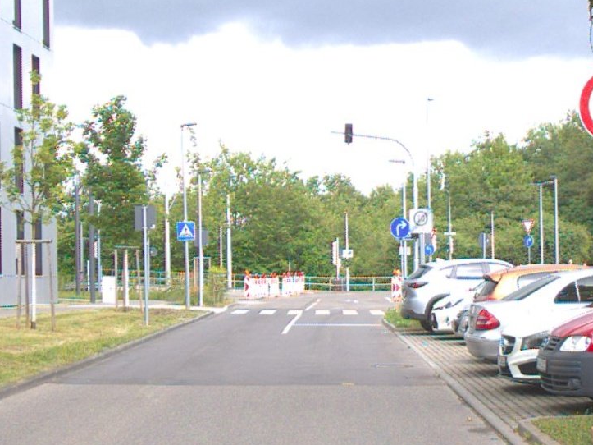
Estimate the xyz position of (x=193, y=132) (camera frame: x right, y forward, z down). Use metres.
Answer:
(-4.41, 57.14, -3.64)

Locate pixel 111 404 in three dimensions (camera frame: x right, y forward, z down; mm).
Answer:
(-2142, 15458, 2014)

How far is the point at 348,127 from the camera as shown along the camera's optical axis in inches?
1691

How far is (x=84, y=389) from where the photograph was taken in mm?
17494

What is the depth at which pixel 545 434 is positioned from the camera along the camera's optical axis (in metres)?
11.7

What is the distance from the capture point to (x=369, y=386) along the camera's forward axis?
18.0 meters

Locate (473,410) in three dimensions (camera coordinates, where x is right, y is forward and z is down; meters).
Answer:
(2.01, 14.89, 2.03)

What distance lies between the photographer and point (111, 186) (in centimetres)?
4023

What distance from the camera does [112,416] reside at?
14.2m

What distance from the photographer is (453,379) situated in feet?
60.8

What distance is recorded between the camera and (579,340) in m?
13.6

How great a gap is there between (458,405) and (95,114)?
27.1m

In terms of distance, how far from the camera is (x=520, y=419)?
13.5m
